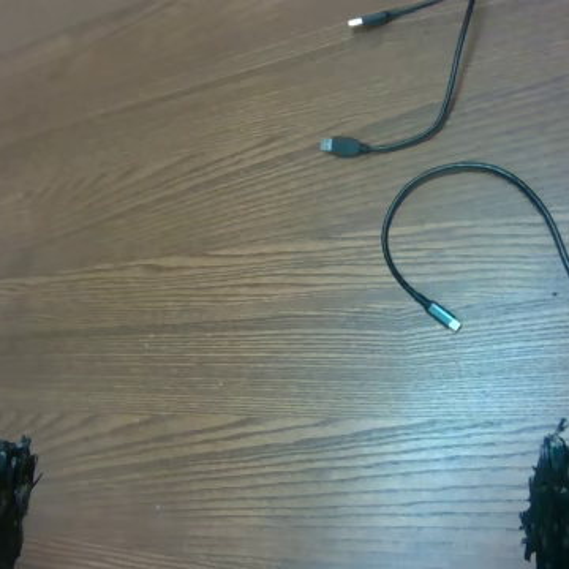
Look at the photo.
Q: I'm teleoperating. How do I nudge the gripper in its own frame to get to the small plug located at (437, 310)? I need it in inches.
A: right by 4.7 / down by 4.8 / forward by 11.6
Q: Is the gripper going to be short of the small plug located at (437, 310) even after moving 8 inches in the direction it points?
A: yes
